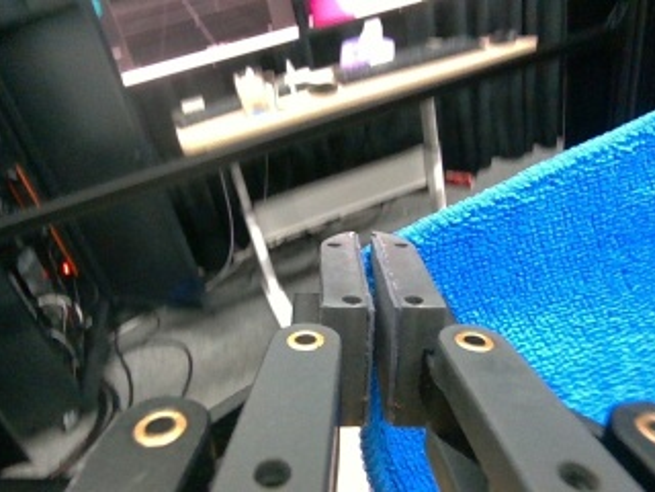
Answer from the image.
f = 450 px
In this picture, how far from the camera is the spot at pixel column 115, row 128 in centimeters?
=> 127cm
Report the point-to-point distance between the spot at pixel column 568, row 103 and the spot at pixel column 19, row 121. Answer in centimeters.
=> 172cm
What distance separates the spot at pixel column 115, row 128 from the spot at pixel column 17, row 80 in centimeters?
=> 42cm
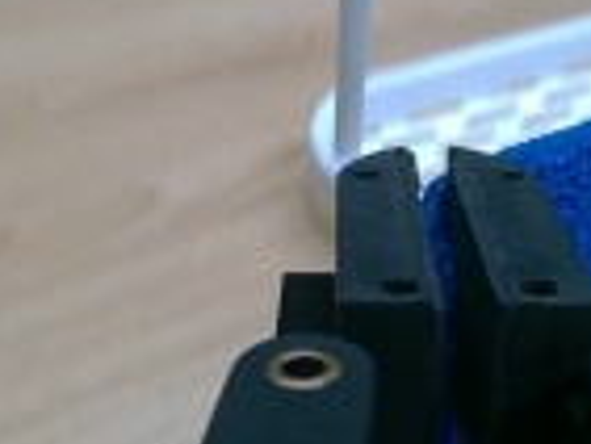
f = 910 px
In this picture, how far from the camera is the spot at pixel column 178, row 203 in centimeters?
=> 27cm
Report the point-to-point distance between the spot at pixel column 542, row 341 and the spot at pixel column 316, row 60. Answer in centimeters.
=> 27cm
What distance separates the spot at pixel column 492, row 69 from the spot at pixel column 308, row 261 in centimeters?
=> 9cm
